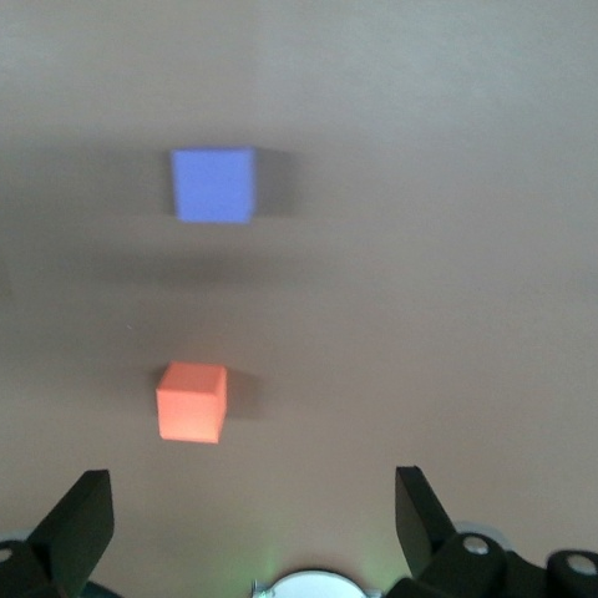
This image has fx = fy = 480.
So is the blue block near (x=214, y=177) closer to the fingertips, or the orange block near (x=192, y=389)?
Go with the blue block.

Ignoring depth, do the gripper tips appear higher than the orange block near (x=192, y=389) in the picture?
No.

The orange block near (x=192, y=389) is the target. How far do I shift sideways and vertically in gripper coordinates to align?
It's 3.3 inches to the left and 2.9 inches down.

